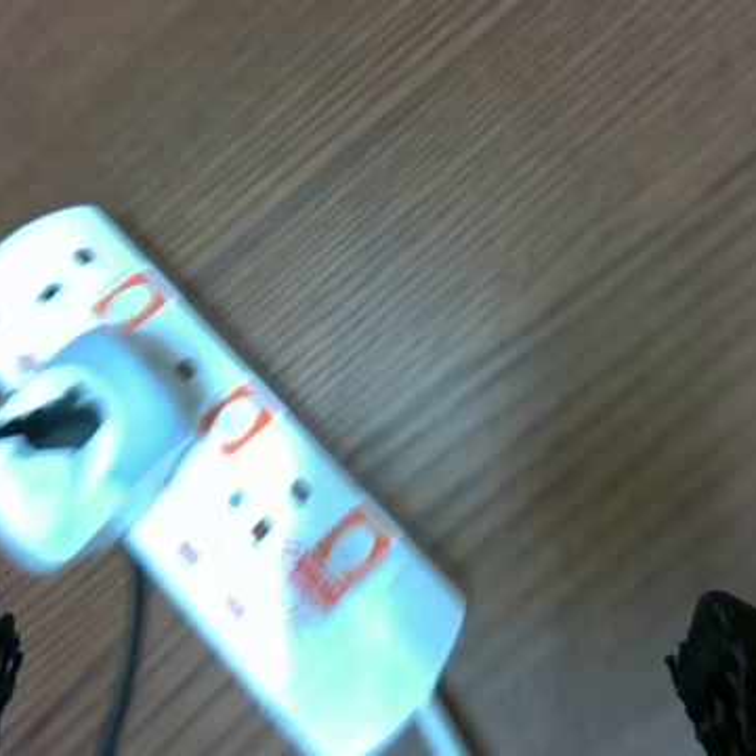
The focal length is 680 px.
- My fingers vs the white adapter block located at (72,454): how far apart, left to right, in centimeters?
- I'd say 8.0 cm left.
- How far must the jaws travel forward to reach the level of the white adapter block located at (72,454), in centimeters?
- Approx. 8.9 cm.
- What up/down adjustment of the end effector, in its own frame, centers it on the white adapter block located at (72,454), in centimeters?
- Shift 2.7 cm down.
